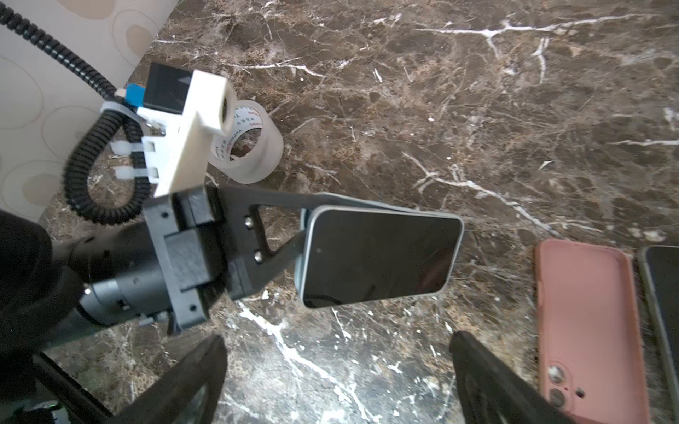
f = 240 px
Query: Left or right: which way does the phone case at (592, 373) travel to reach the tape roll at (251, 168) in this shot?
Result: left
Query: For the gripper to avoid the phone case at (592, 373), is the correct image-space direction down or up?
Result: up
Query: In the image, should the phone case at (592, 373) move up or down to reach the tape roll at (251, 168)?
Result: up
